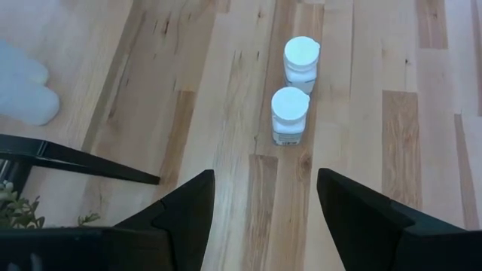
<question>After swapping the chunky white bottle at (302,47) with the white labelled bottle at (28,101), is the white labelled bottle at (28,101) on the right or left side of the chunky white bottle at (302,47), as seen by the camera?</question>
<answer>right</answer>
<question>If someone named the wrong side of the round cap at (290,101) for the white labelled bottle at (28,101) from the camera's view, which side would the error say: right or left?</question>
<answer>right</answer>
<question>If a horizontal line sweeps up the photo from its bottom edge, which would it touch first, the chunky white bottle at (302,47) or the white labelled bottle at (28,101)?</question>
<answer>the white labelled bottle</answer>
